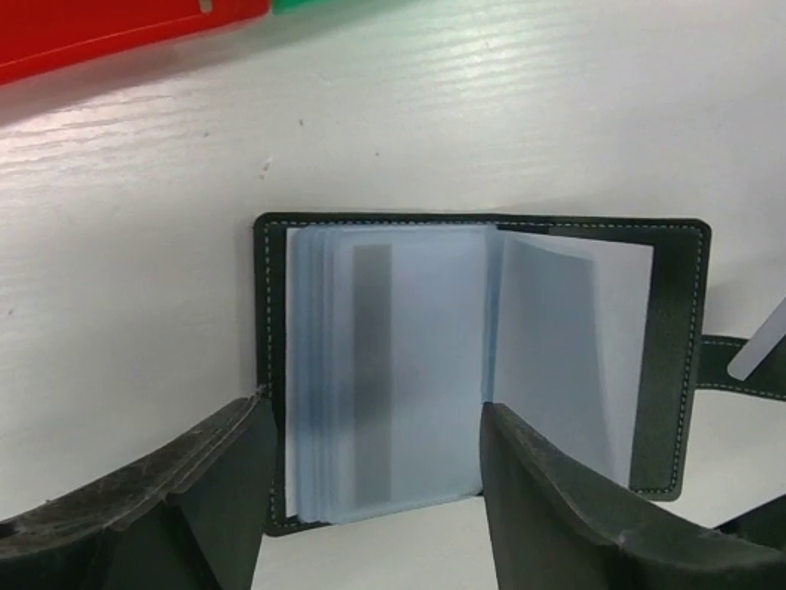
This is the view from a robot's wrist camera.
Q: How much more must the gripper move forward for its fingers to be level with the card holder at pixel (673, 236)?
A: 0.088 m along the approach axis.
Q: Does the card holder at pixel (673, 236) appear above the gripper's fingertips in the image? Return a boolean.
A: True.
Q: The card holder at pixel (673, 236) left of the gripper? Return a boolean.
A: false
